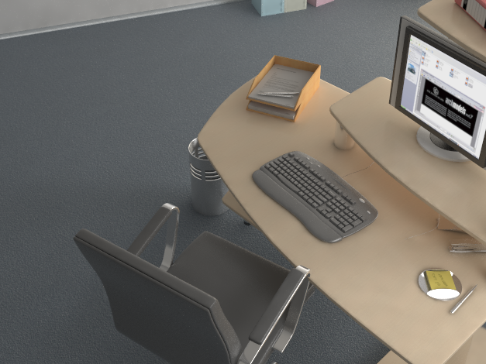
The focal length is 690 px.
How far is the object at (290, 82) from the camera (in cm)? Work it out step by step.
Endpoints: (257, 75), (315, 90)
Actual size ≈ 26.7 cm
Size in the image = √((315 - 257)² + (90 - 75)²) = 60 px
Distance = focal length · actual size / size in the image = 690 · 26.7 / 60 = 307.1 cm
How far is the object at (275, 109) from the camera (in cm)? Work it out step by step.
Endpoints: (246, 108), (318, 87)
Actual size ≈ 33.6 cm
Size in the image = √((318 - 246)² + (108 - 87)²) = 75 px
Distance = focal length · actual size / size in the image = 690 · 33.6 / 75 = 309.1 cm
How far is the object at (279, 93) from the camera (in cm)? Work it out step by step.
Endpoints: (260, 93), (298, 93)
Actual size ≈ 16.7 cm
Size in the image = 298 - 260 = 38 px
Distance = focal length · actual size / size in the image = 690 · 16.7 / 38 = 303.2 cm
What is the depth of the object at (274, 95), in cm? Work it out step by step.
Endpoints: (257, 94), (297, 94)
Actual size ≈ 17.4 cm
Size in the image = 297 - 257 = 40 px
Distance = focal length · actual size / size in the image = 690 · 17.4 / 40 = 300.1 cm
